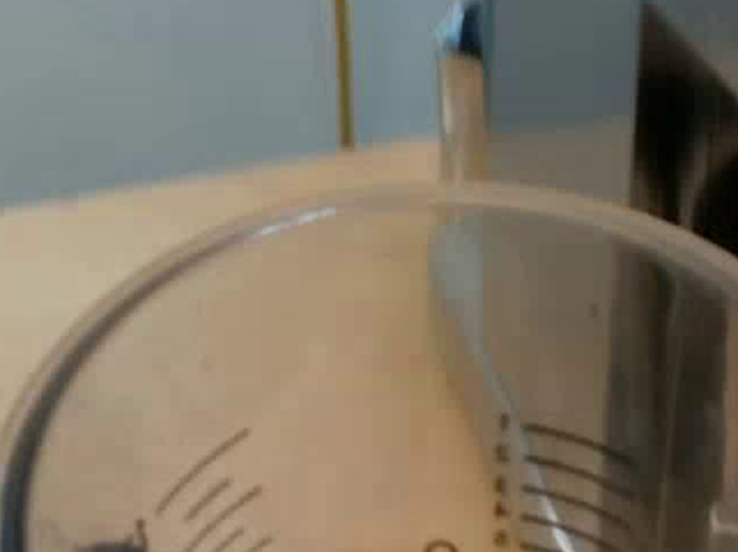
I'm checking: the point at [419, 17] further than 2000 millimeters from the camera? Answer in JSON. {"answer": false}
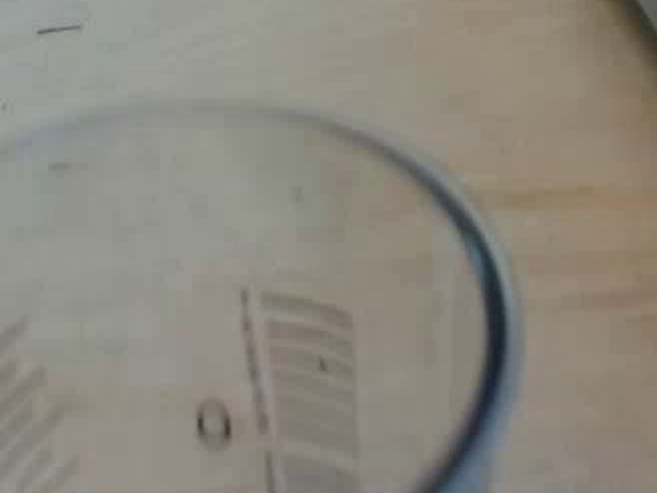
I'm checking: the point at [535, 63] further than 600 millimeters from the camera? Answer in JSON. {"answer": false}
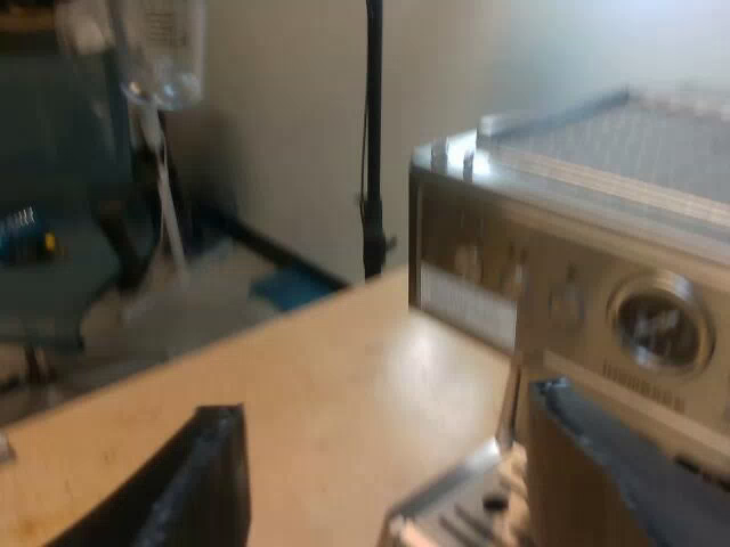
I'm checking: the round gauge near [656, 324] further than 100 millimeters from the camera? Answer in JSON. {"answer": true}
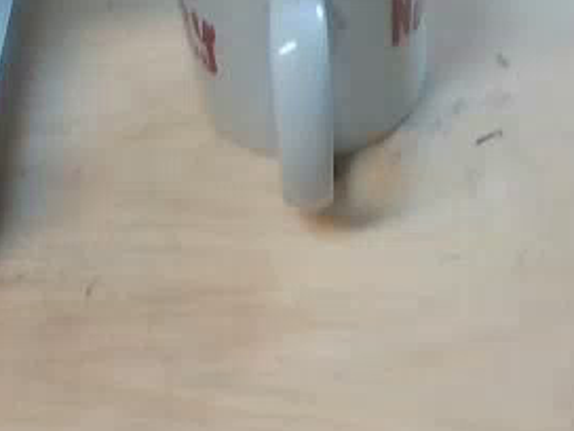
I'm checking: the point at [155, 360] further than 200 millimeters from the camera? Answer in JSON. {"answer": true}
